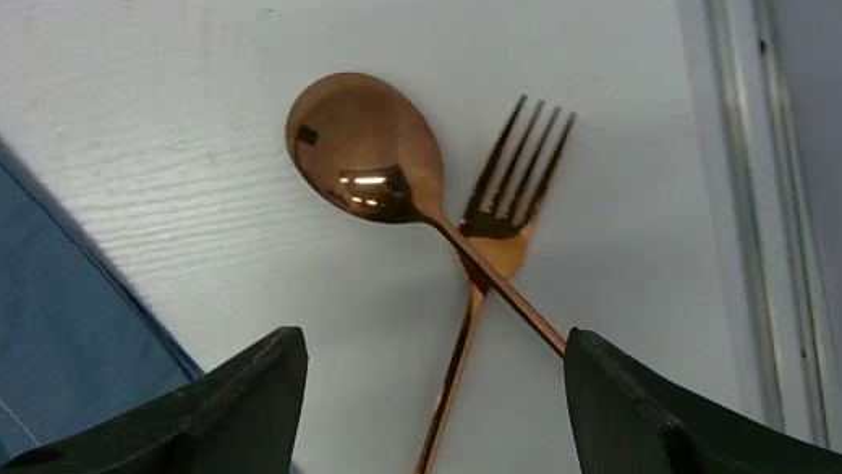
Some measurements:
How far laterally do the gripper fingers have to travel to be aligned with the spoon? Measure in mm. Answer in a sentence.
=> The sideways correction needed to align the end effector with the spoon is 21 millimetres to the left.
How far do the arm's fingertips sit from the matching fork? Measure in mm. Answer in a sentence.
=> Measured from the fingertips, the matching fork is 69 millimetres away.
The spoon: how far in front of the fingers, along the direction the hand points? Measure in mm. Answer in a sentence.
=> Only counting the approach direction, the spoon is forward of the fingertip plane by 68 millimetres.
